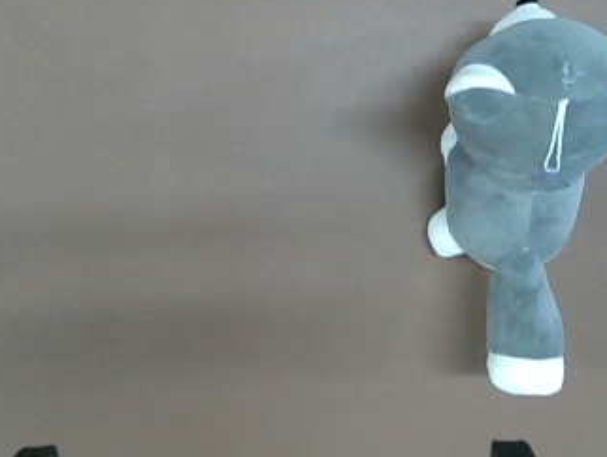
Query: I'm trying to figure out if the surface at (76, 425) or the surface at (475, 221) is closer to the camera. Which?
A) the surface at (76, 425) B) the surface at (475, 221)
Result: B
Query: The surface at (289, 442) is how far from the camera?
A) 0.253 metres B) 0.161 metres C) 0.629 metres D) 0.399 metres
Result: C
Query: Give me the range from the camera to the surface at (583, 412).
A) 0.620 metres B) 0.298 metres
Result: A
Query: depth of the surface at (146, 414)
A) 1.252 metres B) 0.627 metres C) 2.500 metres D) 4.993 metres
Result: B
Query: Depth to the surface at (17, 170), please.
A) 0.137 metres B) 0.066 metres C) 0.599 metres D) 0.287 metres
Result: C
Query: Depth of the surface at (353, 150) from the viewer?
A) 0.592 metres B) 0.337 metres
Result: A
